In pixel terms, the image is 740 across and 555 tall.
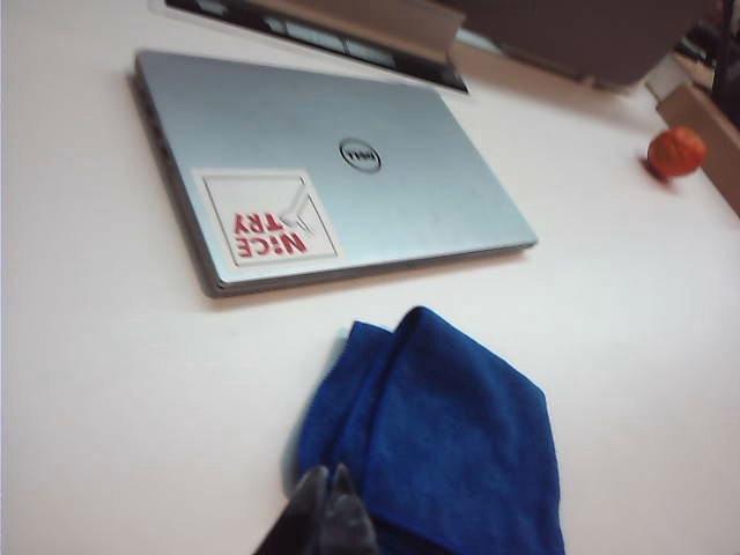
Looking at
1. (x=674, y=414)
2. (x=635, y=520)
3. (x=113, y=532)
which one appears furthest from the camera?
(x=674, y=414)

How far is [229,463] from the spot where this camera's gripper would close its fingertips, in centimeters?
20.9

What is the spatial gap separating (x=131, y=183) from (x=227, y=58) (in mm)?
206

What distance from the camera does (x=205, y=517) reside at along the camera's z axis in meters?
0.26

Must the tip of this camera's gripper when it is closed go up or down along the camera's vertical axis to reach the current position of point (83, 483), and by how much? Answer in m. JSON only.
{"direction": "down", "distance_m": 0.058}

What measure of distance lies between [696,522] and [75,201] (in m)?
0.52

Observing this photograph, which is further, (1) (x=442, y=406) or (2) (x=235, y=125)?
(2) (x=235, y=125)

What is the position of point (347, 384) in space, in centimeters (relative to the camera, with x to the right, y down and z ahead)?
(-2.1, 6.7, 33.5)

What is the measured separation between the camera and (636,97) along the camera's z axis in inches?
41.38

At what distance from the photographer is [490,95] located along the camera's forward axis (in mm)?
737

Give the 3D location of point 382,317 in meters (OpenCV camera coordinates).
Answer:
(0.002, 0.029, 0.394)

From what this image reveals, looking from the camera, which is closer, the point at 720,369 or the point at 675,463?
the point at 675,463

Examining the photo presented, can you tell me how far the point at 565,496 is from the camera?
1.230 feet

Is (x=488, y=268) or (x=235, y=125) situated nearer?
(x=235, y=125)

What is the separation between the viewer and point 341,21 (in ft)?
2.19

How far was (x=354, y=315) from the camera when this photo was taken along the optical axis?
0.38 meters

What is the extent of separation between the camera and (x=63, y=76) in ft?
1.29

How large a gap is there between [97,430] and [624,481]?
371mm

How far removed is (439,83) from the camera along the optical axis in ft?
2.28

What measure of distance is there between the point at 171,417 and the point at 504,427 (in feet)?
0.71

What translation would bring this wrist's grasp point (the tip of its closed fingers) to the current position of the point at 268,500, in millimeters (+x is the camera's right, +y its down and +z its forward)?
(-50, 80, 185)

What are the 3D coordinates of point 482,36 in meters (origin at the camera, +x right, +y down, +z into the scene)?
(0.154, -0.364, 0.791)

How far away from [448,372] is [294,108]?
0.893ft

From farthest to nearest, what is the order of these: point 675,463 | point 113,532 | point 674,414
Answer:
point 674,414 > point 675,463 > point 113,532

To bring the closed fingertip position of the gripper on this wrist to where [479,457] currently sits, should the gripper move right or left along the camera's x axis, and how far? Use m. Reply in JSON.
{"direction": "right", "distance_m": 0.075}

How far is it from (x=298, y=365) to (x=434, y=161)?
28.0cm

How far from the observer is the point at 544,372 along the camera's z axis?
442mm
